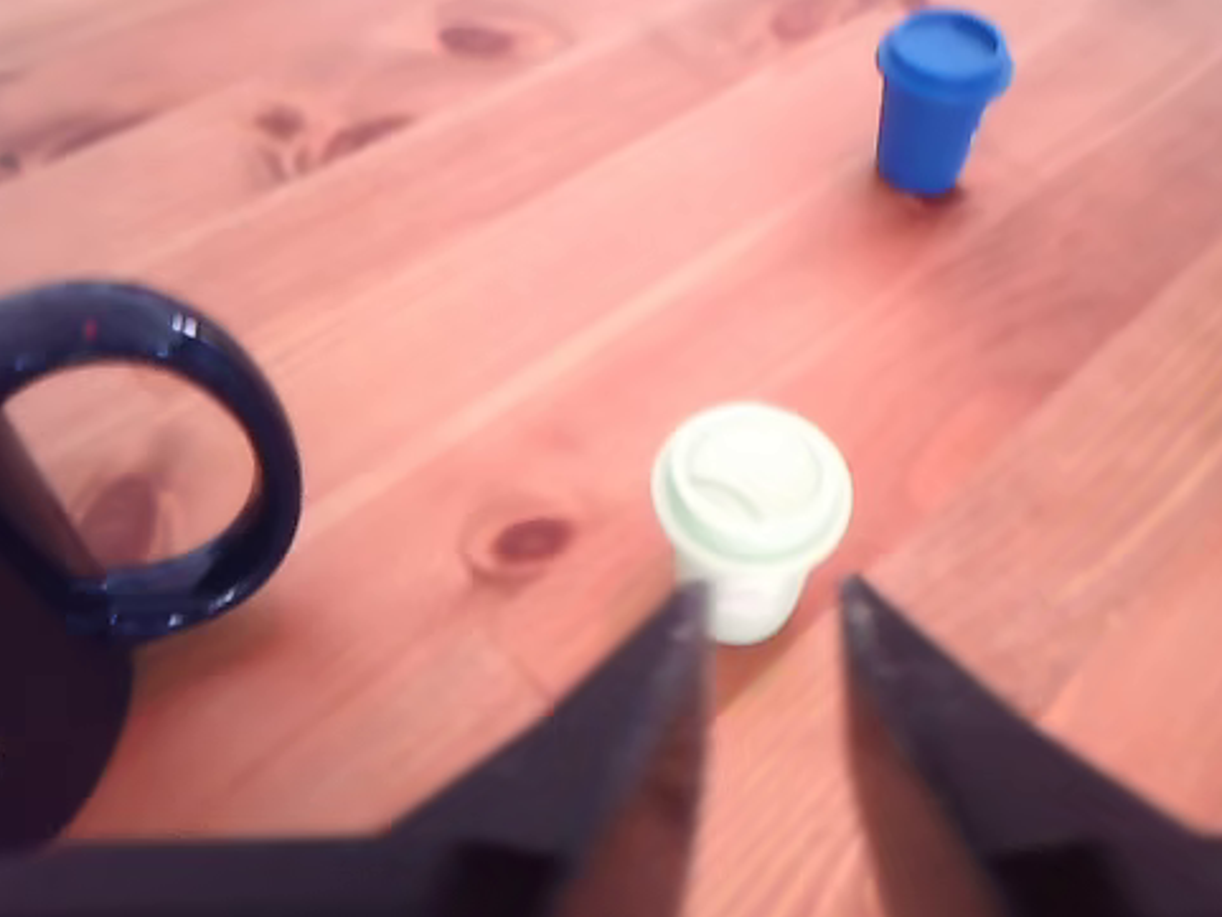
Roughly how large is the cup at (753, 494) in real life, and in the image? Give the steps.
True size ≈ 4.3 cm
Edge pixels: (724, 405), (792, 610)
Size in the image = √((792 − 724)² + (610 − 405)²) = 216 px
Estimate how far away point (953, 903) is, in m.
0.077
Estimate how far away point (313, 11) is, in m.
0.365
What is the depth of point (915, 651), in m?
0.106
